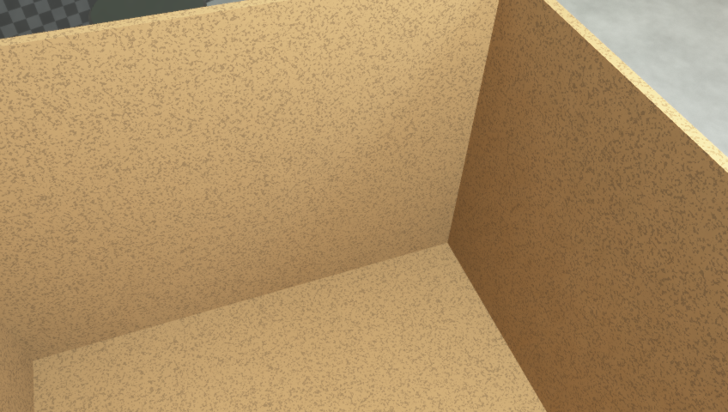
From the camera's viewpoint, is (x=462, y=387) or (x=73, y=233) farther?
(x=462, y=387)

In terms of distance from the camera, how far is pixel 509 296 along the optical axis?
0.385 metres

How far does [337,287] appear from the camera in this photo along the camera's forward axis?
16.99 inches

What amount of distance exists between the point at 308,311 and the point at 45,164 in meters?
0.194

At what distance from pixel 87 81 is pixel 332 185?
0.151 metres

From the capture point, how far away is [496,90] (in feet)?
1.111

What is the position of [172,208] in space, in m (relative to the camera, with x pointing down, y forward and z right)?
(0.001, 0.337, -0.105)

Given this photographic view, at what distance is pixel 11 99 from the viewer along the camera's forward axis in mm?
260

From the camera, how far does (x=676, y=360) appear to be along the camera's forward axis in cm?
25.4

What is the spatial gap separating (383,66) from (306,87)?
0.136 feet

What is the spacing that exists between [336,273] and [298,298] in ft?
0.107

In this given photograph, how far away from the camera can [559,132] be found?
293mm

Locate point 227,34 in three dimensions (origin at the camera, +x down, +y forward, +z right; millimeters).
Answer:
(-76, 274, -60)

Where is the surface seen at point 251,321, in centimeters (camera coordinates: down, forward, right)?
(7.7, 41.1, -7.5)

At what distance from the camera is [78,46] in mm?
254

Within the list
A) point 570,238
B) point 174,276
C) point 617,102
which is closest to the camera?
point 617,102

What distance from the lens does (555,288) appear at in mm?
331

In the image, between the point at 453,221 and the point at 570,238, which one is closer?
the point at 570,238

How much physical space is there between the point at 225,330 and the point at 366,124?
0.170 meters

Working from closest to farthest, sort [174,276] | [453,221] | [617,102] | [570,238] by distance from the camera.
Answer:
[617,102], [570,238], [174,276], [453,221]

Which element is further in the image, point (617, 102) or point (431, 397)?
point (431, 397)

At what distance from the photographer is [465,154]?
15.51 inches

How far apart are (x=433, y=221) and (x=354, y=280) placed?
70 mm
